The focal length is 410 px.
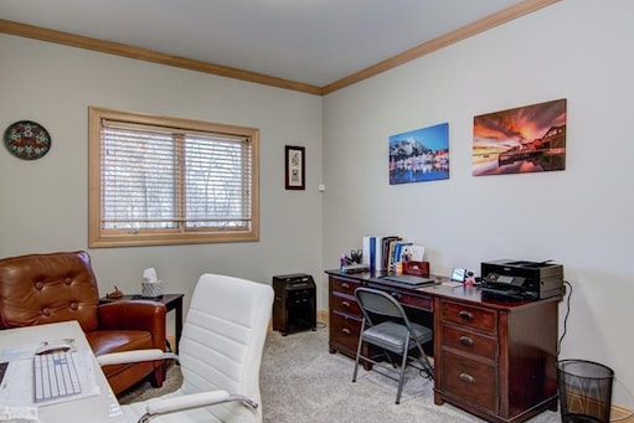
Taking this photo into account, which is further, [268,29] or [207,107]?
[207,107]

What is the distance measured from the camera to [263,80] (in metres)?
4.41

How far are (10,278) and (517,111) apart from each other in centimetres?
365

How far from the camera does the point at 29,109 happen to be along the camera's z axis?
10.7 ft

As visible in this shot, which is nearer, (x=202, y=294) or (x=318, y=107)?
(x=202, y=294)

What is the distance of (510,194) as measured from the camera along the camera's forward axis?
2.93 metres

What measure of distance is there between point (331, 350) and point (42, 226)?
8.66ft

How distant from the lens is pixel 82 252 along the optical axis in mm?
3184

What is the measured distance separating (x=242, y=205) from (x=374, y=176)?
1.41 metres

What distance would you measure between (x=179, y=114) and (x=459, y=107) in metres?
2.55

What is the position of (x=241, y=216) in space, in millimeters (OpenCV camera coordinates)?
(-802, 56, 4326)

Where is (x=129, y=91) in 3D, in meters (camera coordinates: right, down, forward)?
(-1.68, -1.08, 3.69)

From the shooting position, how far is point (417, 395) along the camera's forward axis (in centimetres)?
283

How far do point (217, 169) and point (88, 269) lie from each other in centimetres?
157

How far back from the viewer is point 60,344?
5.60ft

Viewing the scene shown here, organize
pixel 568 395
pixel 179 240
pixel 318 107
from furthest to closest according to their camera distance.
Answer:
1. pixel 318 107
2. pixel 179 240
3. pixel 568 395

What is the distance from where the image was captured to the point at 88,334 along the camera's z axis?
2.81m

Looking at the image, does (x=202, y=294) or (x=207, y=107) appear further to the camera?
(x=207, y=107)

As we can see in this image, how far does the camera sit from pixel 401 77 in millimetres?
3830

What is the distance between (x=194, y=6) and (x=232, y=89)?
4.36ft

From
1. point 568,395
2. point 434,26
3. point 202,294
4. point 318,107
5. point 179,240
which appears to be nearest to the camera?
point 202,294

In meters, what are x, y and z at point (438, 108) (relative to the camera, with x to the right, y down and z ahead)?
(1.03, -0.87, 3.48)

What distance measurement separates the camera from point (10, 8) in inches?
116
